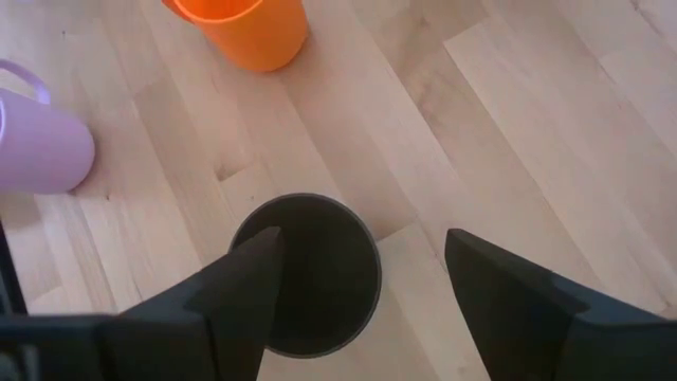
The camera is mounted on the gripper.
Suppose a toy car drives from the handle at pixel <34, 83> straight to the photo's right side. Does it have to cross the middle of the photo?

Yes.

Would it be wrong to say the lilac mug at pixel <46, 138> is in the right half of the picture?

Yes.

If the items were numbered upward starting from the bottom of the picture, which of the orange mug at pixel <257, 28> or the lilac mug at pixel <46, 138> gets the larger number?

The orange mug.

Moving the orange mug at pixel <257, 28> only sideways to close the gap with the handle at pixel <34, 83>, does it go right or left?

Left.

Seen from the camera, does reaching the orange mug at pixel <257, 28> from its left put the hand between the lilac mug at pixel <46, 138> and the orange mug at pixel <257, 28>?

Yes.

